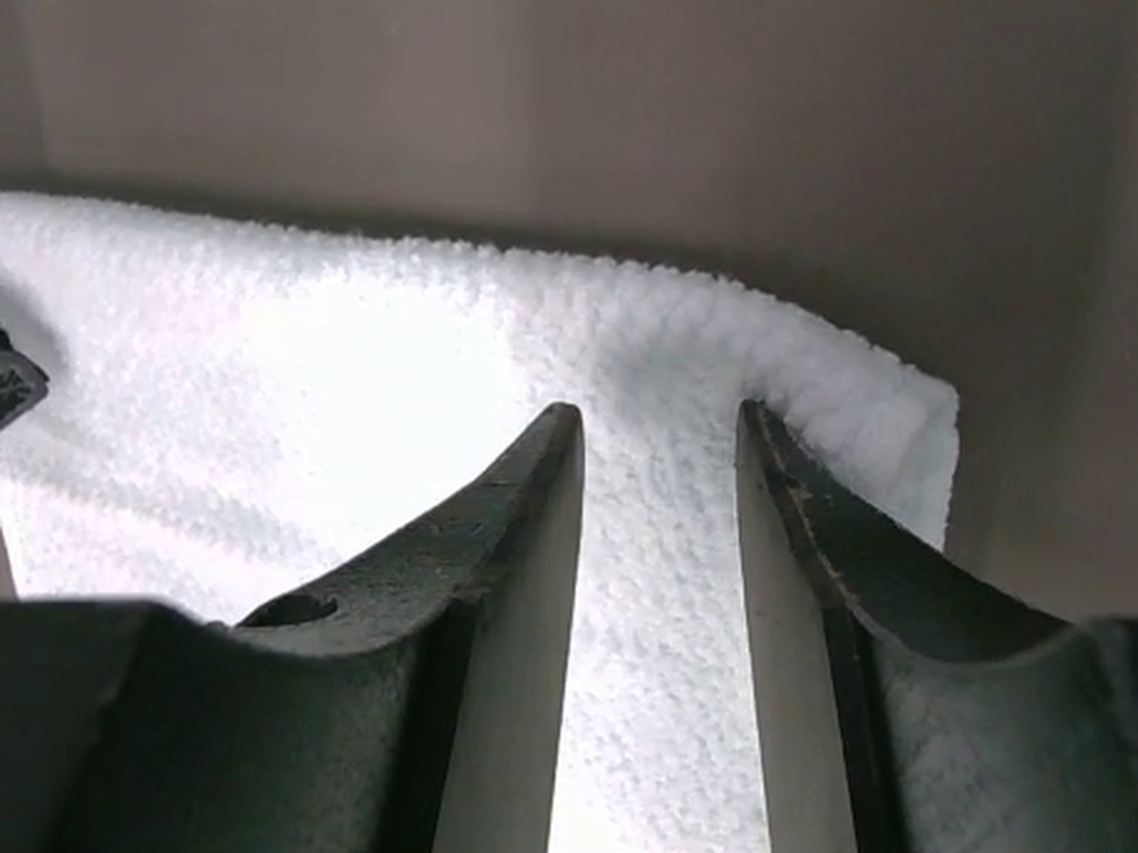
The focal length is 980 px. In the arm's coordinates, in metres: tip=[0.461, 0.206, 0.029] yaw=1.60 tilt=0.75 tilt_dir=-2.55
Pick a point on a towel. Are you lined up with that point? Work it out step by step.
Towel: pixel (273, 395)
Going straight down, the gripper lands at: (673, 414)
Gap right in the image ≈ -0.089 m
Gap up in the image ≈ -0.012 m
Image right, in the arm's axes = (cos(yaw), sin(yaw)) = (cos(1.60), sin(1.60)) = (-0.029, 1.000)
Image up, in the arm's axes = (-sin(yaw), cos(yaw)) = (-1.000, -0.029)
Move = gap right · image right + gap up · image up = -0.089 · (-0.029, 1.000) + (-0.012) · (-1.000, -0.029) = (0.015, -0.089) m
New position = tip + move = (0.461, 0.206) + (0.015, -0.089) = (0.476, 0.117) m
Length of the move = √(0.015² + (-0.089)²) = 0.090 m
Lined up (within 0.02 m)? 0.090 ≥ 0.02, so no
